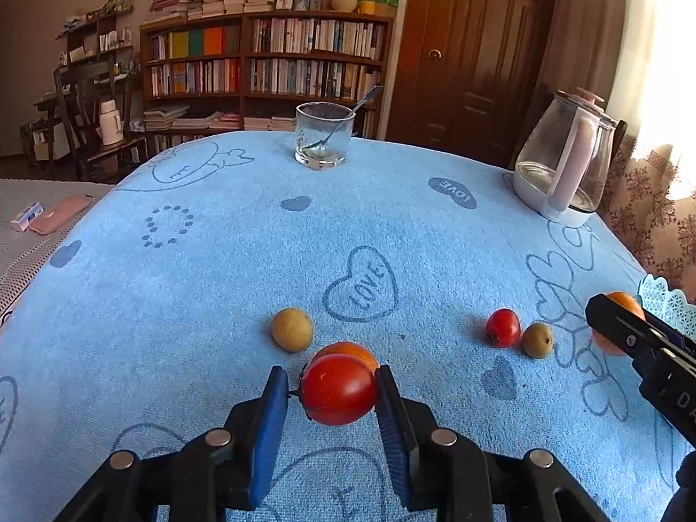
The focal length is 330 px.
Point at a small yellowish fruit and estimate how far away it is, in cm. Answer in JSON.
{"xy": [291, 329], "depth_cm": 19.8}
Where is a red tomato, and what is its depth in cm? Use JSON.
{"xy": [338, 389], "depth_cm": 10.9}
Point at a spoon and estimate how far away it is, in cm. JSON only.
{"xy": [323, 141], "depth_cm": 39.1}
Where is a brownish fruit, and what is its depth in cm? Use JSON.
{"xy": [537, 340], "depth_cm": 21.0}
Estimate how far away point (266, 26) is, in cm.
140.8
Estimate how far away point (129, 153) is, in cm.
169.7
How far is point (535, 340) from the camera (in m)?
0.211
